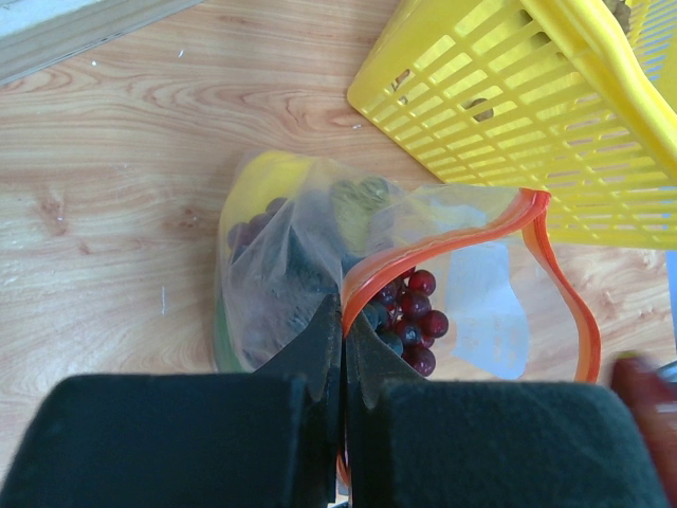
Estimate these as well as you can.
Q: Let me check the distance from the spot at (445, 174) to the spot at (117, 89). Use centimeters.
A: 29.4 cm
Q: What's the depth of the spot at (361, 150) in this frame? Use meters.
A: 0.401 m
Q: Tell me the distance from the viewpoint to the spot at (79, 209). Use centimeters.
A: 29.7 cm
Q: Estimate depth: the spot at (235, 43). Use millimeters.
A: 351 mm
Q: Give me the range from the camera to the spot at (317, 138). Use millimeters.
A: 382 mm
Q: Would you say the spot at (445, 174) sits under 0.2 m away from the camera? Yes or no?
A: No
